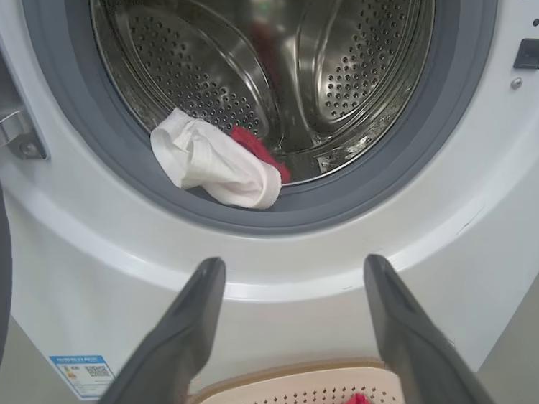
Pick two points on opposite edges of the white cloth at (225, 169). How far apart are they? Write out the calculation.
Real size ≈ 13.6 cm
Edge pixels: (150, 134), (278, 194)
Size in the image = √((278 - 150)² + (194 - 134)²) = 141 px
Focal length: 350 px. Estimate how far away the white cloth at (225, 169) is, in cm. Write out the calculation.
Distance from the camera = focal length × real size / size in the image = 350 × 13.6 / 141 = 33.8 cm
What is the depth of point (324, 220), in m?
0.35
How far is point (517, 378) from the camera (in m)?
0.56
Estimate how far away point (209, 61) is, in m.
0.58
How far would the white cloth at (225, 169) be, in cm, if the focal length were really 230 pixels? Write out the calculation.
Distance from the camera = focal length × real size / size in the image = 230 × 13.6 / 141 = 22.2 cm
